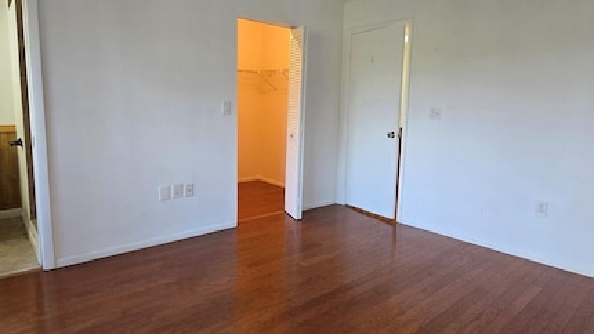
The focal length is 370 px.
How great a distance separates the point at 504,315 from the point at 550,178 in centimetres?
123

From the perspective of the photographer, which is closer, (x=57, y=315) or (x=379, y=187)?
(x=57, y=315)

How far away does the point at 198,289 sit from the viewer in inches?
100

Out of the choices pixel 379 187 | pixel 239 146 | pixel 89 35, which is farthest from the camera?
pixel 239 146

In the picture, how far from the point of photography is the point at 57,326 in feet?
7.04

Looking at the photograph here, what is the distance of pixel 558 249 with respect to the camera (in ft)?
9.25

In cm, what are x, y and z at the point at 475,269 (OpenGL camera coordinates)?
(137, -78, -281)

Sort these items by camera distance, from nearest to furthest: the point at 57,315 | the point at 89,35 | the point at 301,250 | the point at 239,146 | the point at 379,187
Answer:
1. the point at 57,315
2. the point at 89,35
3. the point at 301,250
4. the point at 379,187
5. the point at 239,146

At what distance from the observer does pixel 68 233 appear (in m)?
2.83

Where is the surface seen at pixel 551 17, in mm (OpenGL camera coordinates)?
(1938, 1139, -2648)

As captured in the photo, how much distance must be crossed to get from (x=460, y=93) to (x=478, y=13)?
70 cm

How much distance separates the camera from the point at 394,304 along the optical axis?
7.69 ft

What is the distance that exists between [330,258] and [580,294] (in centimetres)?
173

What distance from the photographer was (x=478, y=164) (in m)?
3.22

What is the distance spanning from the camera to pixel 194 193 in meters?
3.40

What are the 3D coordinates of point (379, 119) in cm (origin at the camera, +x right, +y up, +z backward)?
(91, 53, -402)

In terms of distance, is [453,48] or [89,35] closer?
[89,35]

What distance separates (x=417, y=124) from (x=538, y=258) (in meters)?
1.54

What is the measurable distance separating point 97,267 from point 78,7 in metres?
1.85

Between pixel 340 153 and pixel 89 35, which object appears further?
pixel 340 153

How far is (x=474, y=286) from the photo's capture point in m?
2.56

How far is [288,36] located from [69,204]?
345cm

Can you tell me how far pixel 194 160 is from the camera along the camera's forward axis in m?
3.35
